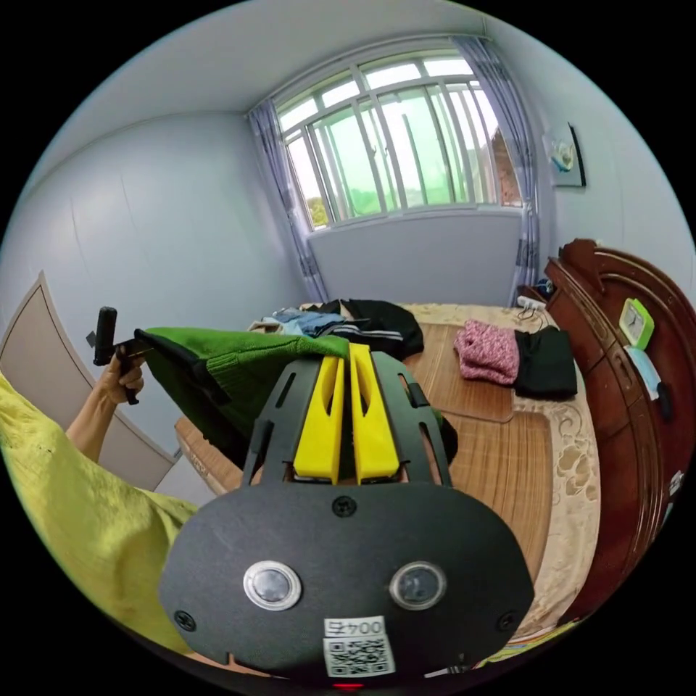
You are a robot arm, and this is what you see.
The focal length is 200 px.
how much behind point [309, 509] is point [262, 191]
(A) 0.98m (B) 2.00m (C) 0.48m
B
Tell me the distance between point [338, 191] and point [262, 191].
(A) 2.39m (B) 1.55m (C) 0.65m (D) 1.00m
D
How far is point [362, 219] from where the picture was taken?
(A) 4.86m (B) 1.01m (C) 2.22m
C
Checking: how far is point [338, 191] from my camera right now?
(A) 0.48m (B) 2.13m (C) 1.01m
B
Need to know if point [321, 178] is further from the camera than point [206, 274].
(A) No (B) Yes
B
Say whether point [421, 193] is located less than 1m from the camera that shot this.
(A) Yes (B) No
B
